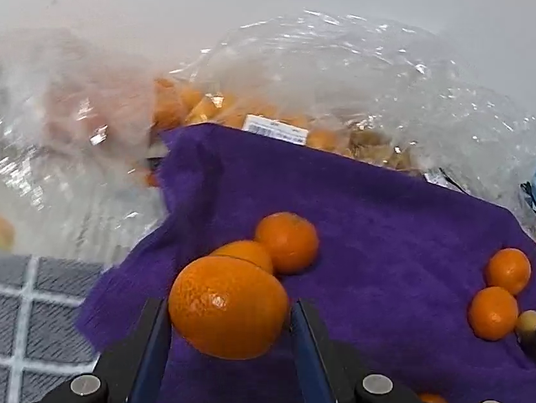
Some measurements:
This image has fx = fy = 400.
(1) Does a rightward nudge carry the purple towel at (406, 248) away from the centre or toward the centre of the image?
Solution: away from the centre
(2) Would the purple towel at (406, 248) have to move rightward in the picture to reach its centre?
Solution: no
